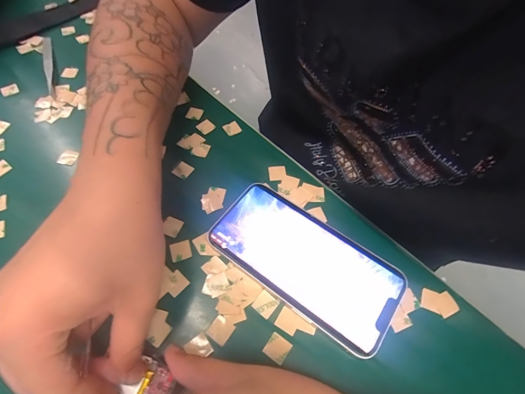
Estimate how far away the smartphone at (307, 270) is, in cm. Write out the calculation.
Edges: (229, 207), (389, 325)
Actual size across the line of sight ≈ 15.4 cm
Size in the image = √((389 − 229)² + (325 − 207)²) = 199 px
Focal length ≈ 290 px
Depth = focal length × actual size ÷ size in the image = 290 × 15.4 ÷ 199 = 22.4 cm
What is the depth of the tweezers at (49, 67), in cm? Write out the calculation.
Edges: (45, 37), (50, 95)
Actual size across the line of sight ≈ 6.6 cm
Size in the image = √((50 − 45)² + (95 − 37)²) = 58 px
Depth = focal length × actual size ÷ size in the image = 290 × 6.6 ÷ 58 = 33.0 cm
